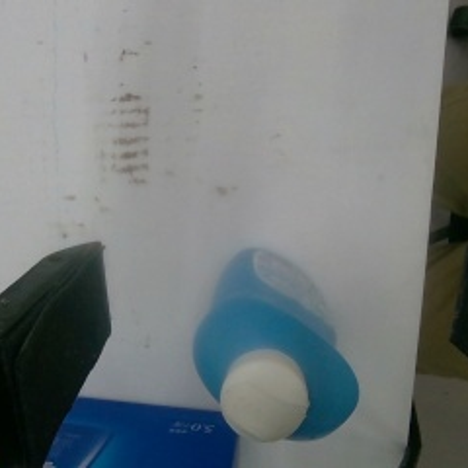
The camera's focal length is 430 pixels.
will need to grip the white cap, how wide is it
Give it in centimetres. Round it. Just about 3cm.
